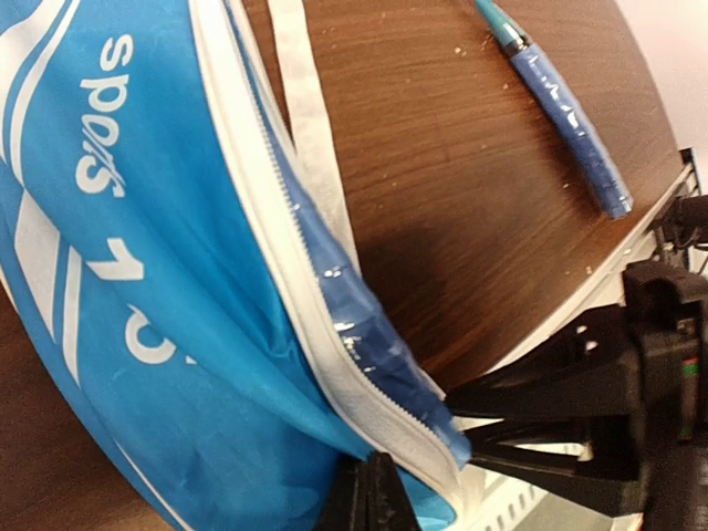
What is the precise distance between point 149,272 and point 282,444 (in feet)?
0.175

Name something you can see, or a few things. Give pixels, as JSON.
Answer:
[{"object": "open zipper", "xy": [322, 288]}]

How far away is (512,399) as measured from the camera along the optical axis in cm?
11.7

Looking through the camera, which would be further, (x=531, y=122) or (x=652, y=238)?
(x=652, y=238)

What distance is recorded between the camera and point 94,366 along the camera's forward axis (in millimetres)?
77

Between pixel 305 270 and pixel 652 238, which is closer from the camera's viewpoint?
pixel 305 270

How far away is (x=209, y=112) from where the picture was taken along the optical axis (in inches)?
3.43

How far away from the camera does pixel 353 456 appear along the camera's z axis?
87 mm

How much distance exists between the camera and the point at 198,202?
8.9 cm

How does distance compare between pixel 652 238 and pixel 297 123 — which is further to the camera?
pixel 652 238

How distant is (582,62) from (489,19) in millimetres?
153

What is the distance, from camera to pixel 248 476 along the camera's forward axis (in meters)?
0.083

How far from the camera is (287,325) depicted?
3.57 inches

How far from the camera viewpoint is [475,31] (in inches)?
8.47

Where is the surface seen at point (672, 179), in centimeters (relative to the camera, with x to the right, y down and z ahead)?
(43.2, -13.6, 38.6)

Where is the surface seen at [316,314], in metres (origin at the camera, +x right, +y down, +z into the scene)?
(-0.012, 0.009, 0.092)

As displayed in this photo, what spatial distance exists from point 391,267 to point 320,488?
0.110 meters
